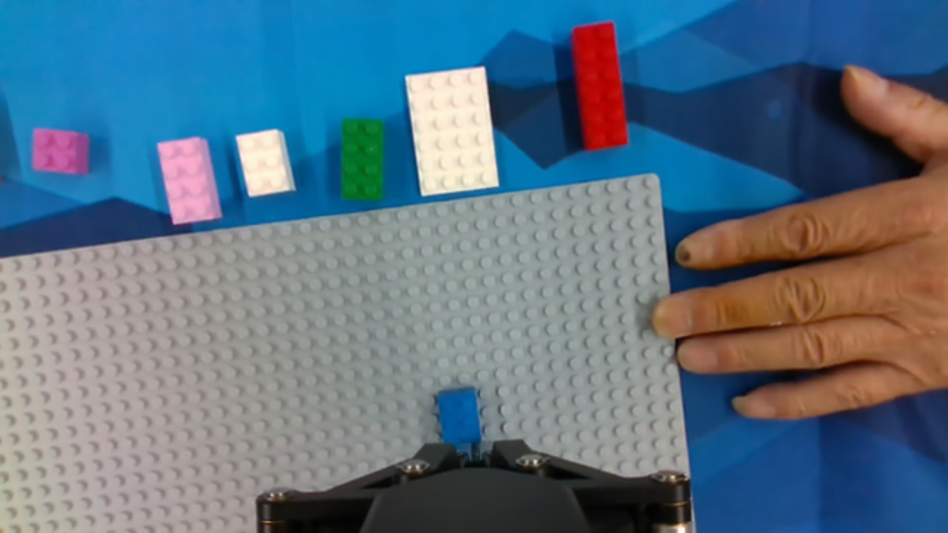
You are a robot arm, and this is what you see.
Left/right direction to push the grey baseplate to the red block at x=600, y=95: right.
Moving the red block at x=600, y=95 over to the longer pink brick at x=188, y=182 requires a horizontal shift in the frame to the left.
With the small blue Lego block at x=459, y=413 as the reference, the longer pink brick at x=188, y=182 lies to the left in the picture.
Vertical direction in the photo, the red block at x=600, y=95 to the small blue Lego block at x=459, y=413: down.
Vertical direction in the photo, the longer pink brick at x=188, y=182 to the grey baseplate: down.
